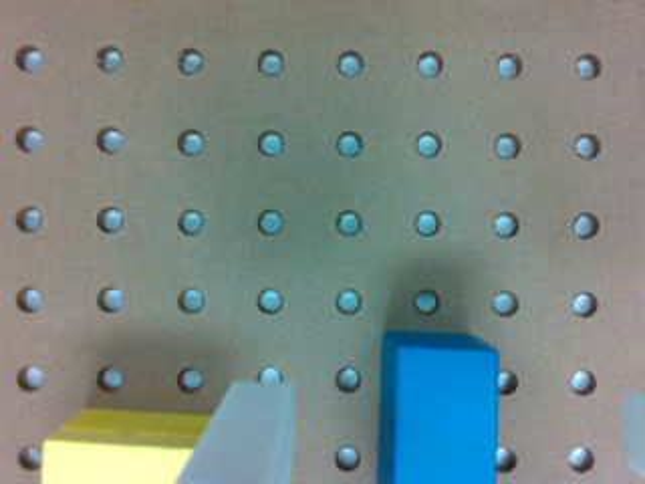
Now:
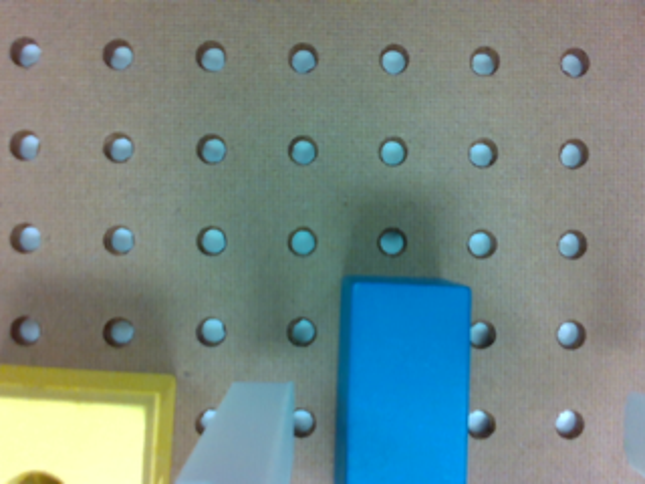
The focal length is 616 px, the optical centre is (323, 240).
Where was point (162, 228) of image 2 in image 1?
[227, 291]
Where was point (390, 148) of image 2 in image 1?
[424, 219]
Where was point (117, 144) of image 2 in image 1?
[189, 217]
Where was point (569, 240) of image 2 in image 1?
[582, 301]
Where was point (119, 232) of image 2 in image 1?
[191, 293]
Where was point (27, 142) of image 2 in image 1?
[110, 216]
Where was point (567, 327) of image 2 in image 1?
[579, 376]
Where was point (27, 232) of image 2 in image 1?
[111, 294]
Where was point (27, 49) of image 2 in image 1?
[110, 136]
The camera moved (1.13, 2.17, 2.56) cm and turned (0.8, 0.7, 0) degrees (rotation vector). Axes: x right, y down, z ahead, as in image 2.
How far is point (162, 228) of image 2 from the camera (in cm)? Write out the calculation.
Match in image 1: (227, 291)
Lens distortion: small
Without the rotation = (227, 291) rotated by (-0.8, -0.7, 0) degrees = (219, 300)
Parallax in y = 300 - 228 = 72 px
Pixels from centre = 300 - 240 = 60 px
Depth = (focal length * move down - pixels from centre * move ahead) / parallax = (616 * 2.17 - 60 * 2.56) / 72 = (1336.72 - 153.6) / 72 = 1183.12 / 72 = 16.4 cm
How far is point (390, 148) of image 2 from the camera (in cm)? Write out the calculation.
Match in image 1: (424, 219)
Lens distortion: small
Without the rotation = (424, 219) rotated by (-0.8, -0.7, 0) degrees = (416, 228)
Parallax in y = 228 - 148 = 80 px
Pixels from centre = 228 - 240 = -12 px
Depth = (focal length * move down - pixels from centre * move ahead) / parallax = (616 * 2.17 - (-12) * 2.56) / 80 = (1336.72 - (-30.72)) / 80 = 1367.44 / 80 = 17.1 cm
